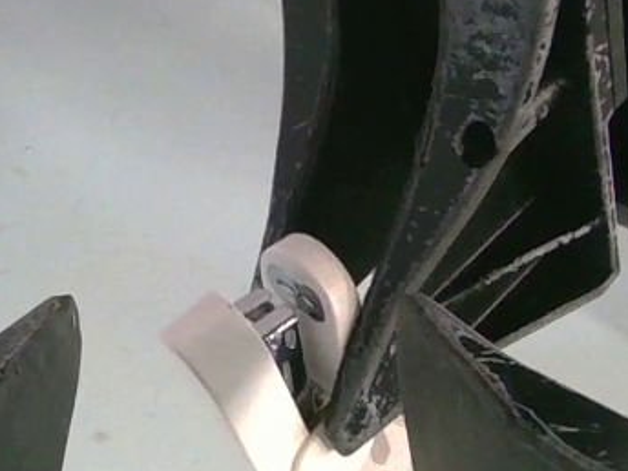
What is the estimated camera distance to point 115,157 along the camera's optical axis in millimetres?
468

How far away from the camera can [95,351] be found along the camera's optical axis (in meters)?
0.41

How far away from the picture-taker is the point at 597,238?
0.18 metres

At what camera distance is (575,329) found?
0.48m

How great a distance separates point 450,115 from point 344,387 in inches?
2.50

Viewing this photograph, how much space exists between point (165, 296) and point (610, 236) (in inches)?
11.57

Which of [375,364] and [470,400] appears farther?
[375,364]

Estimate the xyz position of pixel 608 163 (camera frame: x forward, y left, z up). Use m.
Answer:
(0.167, -0.060, 0.015)

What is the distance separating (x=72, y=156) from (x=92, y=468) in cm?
18.6

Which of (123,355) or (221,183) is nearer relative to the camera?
(123,355)

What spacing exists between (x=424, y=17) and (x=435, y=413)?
0.313ft

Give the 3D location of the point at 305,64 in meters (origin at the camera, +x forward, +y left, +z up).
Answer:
(0.186, 0.002, 0.041)

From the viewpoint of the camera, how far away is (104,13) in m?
0.53

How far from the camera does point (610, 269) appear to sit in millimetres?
184

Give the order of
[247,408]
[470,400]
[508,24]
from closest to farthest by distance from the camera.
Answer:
[470,400] → [508,24] → [247,408]

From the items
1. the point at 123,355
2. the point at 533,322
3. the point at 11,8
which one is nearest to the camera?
the point at 533,322

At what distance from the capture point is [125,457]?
38.3cm

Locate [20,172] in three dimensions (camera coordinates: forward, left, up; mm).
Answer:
(449, 173, 37)

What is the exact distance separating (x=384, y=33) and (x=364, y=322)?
0.221ft

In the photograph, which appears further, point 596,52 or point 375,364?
point 375,364

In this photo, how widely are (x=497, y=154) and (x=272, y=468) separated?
0.09 metres

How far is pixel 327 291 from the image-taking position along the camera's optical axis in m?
0.17

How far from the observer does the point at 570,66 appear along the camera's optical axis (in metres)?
0.15
